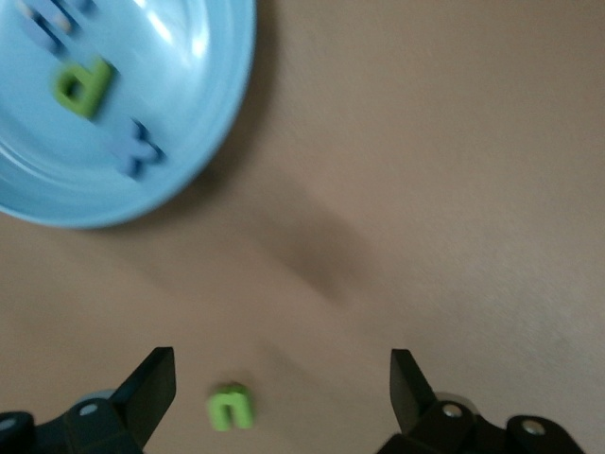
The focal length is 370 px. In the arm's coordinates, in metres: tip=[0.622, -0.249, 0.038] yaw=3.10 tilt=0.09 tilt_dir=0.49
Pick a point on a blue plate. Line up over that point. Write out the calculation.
Blue plate: at (180, 54)
Where the gripper would land: (294, 328)
Offset right in the image ~ -0.054 m
Offset up in the image ~ 0.149 m
Image right, in the arm's axes = (cos(yaw), sin(yaw)) = (cos(3.10), sin(3.10)) = (-0.999, 0.042)
Image up, in the arm's axes = (-sin(yaw), cos(yaw)) = (-0.042, -0.999)
Move = offset right * image right + offset up * image up = -0.054 * (-0.999, 0.042) + 0.149 * (-0.042, -0.999) = (0.048, -0.151) m
Goal = tip + move = (0.622, -0.249) + (0.048, -0.151) = (0.670, -0.400) m
Length of the move = sqrt(0.048**2 + (-0.151)**2) = 0.158 m
Lined up before the move (within 0.02 m)? 0.158 >= 0.02, so no
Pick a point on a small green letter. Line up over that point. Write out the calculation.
Small green letter: at (230, 406)
Where the gripper would land: (294, 328)
Offset right in the image ~ -0.041 m
Offset up in the image ~ -0.053 m
Image right, in the arm's axes = (cos(yaw), sin(yaw)) = (cos(3.10), sin(3.10)) = (-0.999, 0.042)
Image up, in the arm's axes = (-sin(yaw), cos(yaw)) = (-0.042, -0.999)
Move = offset right * image right + offset up * image up = -0.041 * (-0.999, 0.042) + (-0.053) * (-0.042, -0.999) = (0.043, 0.051) m
Goal = tip + move = (0.622, -0.249) + (0.043, 0.051) = (0.665, -0.198) m
Length of the move = sqrt(0.043**2 + 0.051**2) = 0.067 m
Lined up before the move (within 0.02 m)? 0.067 >= 0.02, so no
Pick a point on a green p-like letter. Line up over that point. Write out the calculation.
Green p-like letter: at (80, 87)
Where the gripper would land: (294, 328)
Offset right in the image ~ -0.110 m
Offset up in the image ~ 0.135 m
Image right, in the arm's axes = (cos(yaw), sin(yaw)) = (cos(3.10), sin(3.10)) = (-0.999, 0.042)
Image up, in the arm's axes = (-sin(yaw), cos(yaw)) = (-0.042, -0.999)
Move = offset right * image right + offset up * image up = -0.110 * (-0.999, 0.042) + 0.135 * (-0.042, -0.999) = (0.104, -0.139) m
Goal = tip + move = (0.622, -0.249) + (0.104, -0.139) = (0.726, -0.388) m
Length of the move = sqrt(0.104**2 + (-0.139)**2) = 0.174 m
Lined up before the move (within 0.02 m)? 0.174 >= 0.02, so no
